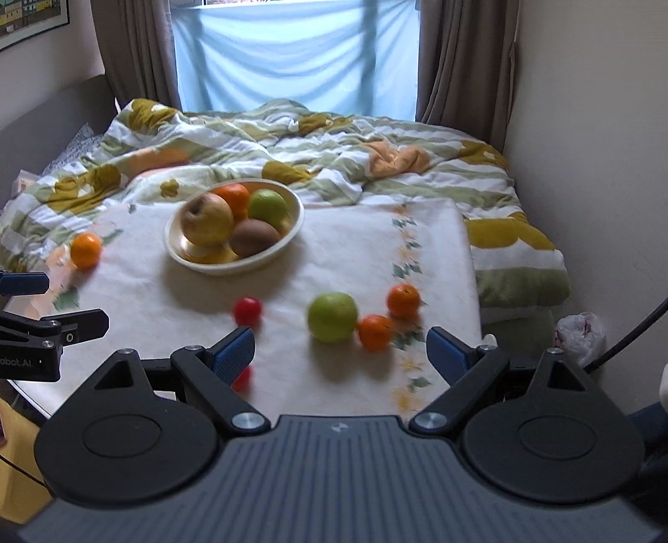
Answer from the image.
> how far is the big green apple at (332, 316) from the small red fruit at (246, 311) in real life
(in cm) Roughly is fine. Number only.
9
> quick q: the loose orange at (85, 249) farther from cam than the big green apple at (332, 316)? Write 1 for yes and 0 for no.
1
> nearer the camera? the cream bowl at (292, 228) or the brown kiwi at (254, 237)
brown kiwi
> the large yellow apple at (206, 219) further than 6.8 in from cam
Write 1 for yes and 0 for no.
1
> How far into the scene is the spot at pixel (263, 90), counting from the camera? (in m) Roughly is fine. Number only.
1.43
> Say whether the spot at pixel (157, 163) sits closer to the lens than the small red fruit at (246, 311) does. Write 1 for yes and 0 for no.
0
